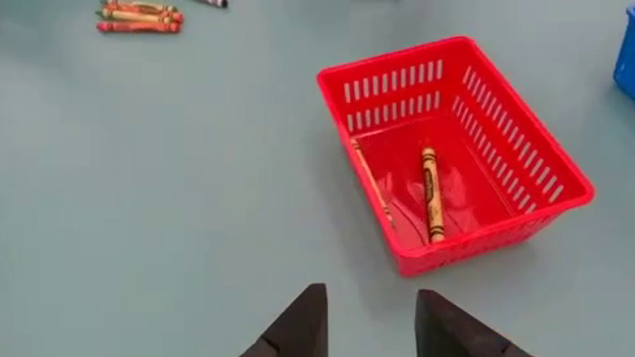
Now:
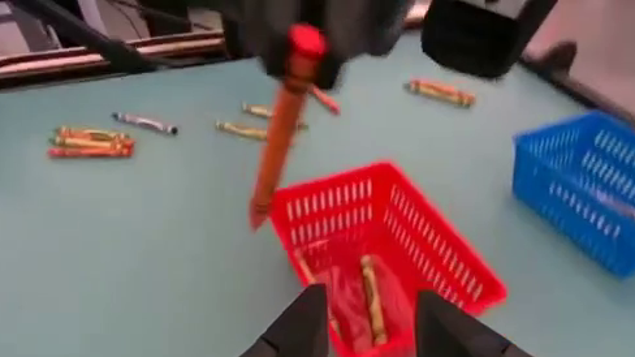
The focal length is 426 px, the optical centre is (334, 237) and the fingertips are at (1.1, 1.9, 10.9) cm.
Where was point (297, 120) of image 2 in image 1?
out of view
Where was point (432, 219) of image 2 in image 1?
[510, 108]
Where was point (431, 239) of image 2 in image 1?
[506, 131]
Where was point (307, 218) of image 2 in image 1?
[366, 102]
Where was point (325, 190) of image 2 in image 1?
[389, 71]
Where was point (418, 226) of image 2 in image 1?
[493, 115]
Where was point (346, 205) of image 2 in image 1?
[411, 89]
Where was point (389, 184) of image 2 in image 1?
[463, 66]
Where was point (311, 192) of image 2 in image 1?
[372, 72]
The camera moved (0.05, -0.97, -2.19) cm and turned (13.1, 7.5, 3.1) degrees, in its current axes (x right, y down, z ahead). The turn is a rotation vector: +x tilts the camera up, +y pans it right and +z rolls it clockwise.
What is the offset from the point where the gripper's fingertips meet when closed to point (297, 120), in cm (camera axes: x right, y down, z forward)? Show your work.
Same point in image 1: out of view, so can't triangulate
Estimated depth ≈ 12.3 cm
Right of the camera = (x − centre x) × depth / focal length = (297 − 334) × 12.3 / 426 = -1.1 cm
Down from the camera = (y − centre y) × depth / focal length = (120 − 237) × 12.3 / 426 = -3.4 cm
Offset = (right, down, depth) − fingertips = (-1.1, -3.4, 12.3) − (1.1, 1.9, 10.9) = (-2.2, -5.3, 1.4) cm
Between the fingers? no
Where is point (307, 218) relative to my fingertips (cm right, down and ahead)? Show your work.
Same point in image 1: (366, 102)
Lens distortion: small
Without the rotation = (366, 102) rotated by (-13.1, -7.5, -3.1) degrees = (305, 204)
Shift in y = 204 − 218 = -14 px
Pixels from centre = 204 − 237 = -33 px
Depth = (focal length × move down − pixels from centre × move ahead) / shift = (426 × (-0.97) − (-33) × (-2.19)) / (-14) = (-413.22 − 72.27) / (-14) = -485.49 / (-14) = 34.7 cm
Right of the camera = (x − centre x) × depth / focal length = (307 − 334) × 34.7 / 426 = -2.2 cm
Down from the camera = (y − centre y) × depth / focal length = (218 − 237) × 34.7 / 426 = -1.5 cm
Offset = (right, down, depth) − fingertips = (-2.2, -1.5, 34.7) − (1.1, 1.9, 10.9) = (-3.3, -3.4, 23.8) cm
Between the fingers? no
